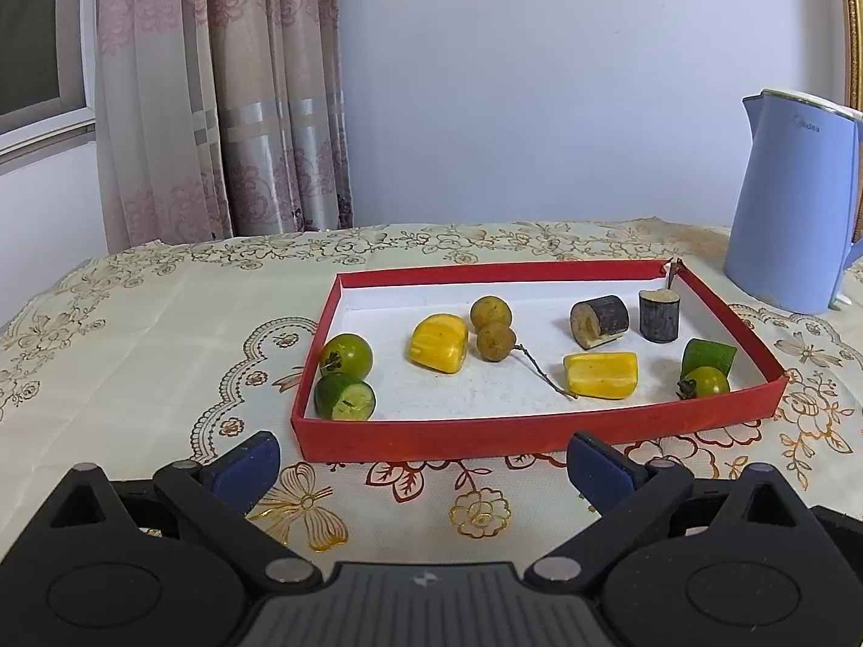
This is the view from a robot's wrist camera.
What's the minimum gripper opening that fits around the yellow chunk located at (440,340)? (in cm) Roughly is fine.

About 4 centimeters across.

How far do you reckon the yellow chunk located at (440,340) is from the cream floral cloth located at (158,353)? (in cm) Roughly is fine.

Just about 24 centimeters.

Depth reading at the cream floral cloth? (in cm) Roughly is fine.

Looks like 35 centimeters.

